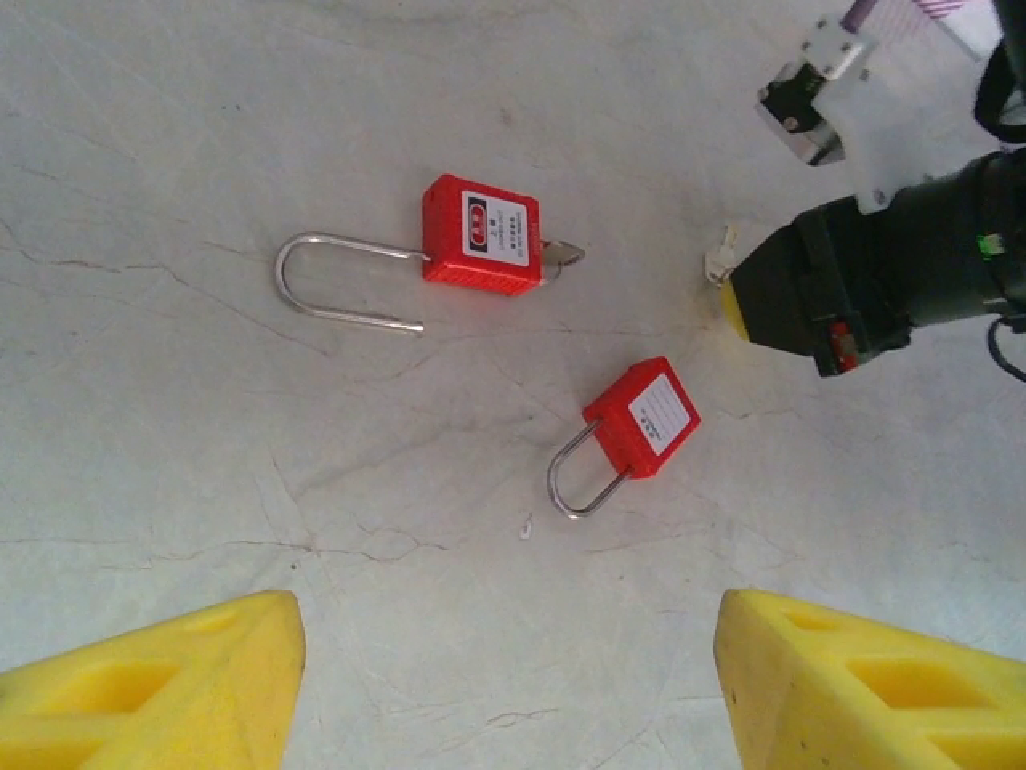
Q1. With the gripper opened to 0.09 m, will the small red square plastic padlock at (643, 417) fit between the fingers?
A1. Yes.

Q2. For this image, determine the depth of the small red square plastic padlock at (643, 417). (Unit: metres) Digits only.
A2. 0.278

